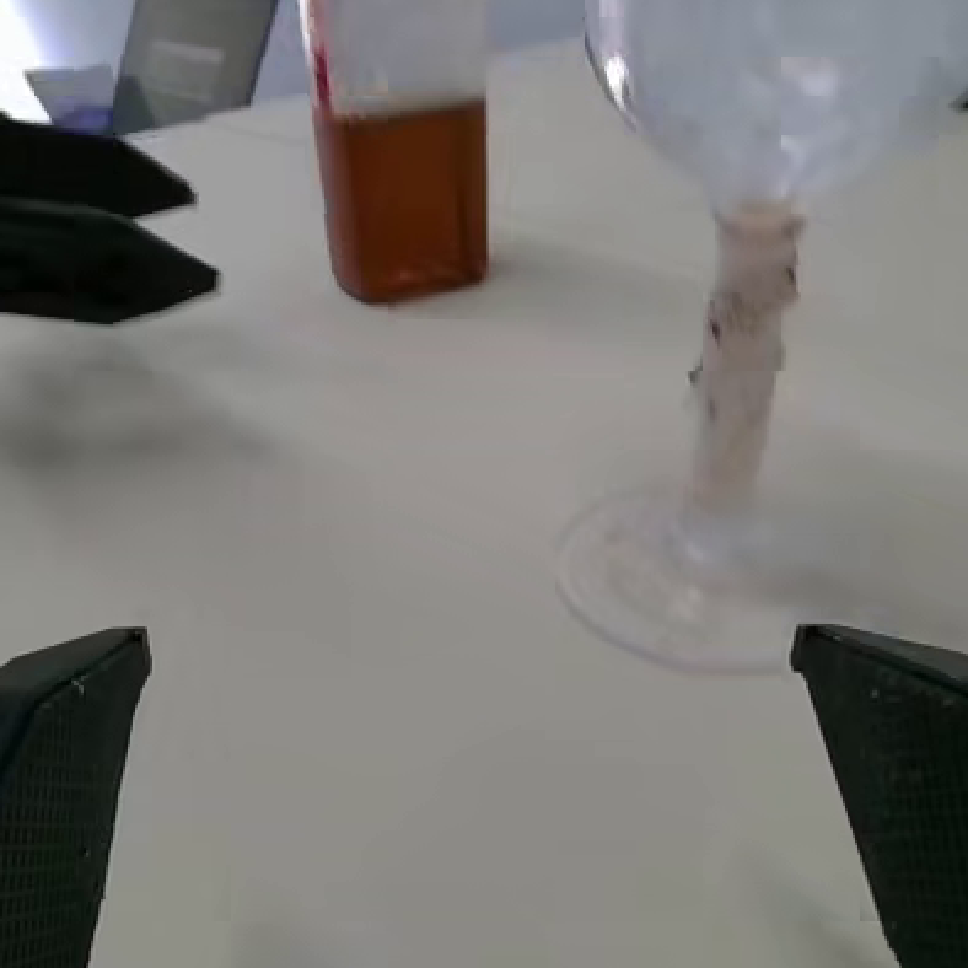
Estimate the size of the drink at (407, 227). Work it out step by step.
True size: about 6.1 cm
Edge pixels: (400, 113), (412, 295)
Size in pixels = sqrt((412 - 400)^2 + (295 - 113)^2) = 182 px
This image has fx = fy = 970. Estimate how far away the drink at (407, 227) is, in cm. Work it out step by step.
Distance = focal length * true size / size in pixels = 970 * 6.1 / 182 = 32.5 cm
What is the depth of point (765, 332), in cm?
17.1
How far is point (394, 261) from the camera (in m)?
0.349
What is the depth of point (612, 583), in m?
0.206
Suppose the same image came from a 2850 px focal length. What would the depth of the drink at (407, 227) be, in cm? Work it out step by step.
Distance = focal length * true size / size in pixels = 2850 * 6.1 / 182 = 95.5 cm
